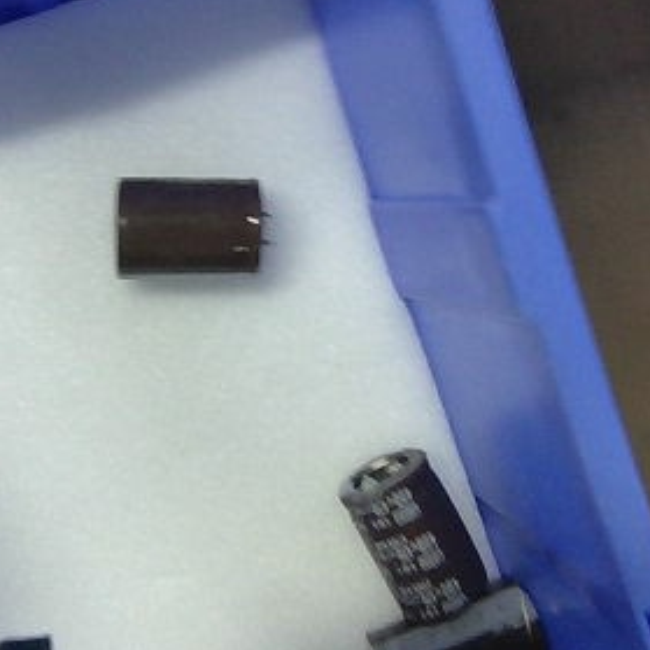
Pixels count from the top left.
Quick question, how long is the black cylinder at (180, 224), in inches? 1.7 inches
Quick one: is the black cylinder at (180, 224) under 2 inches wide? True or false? true
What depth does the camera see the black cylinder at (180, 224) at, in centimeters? 31.4 centimeters
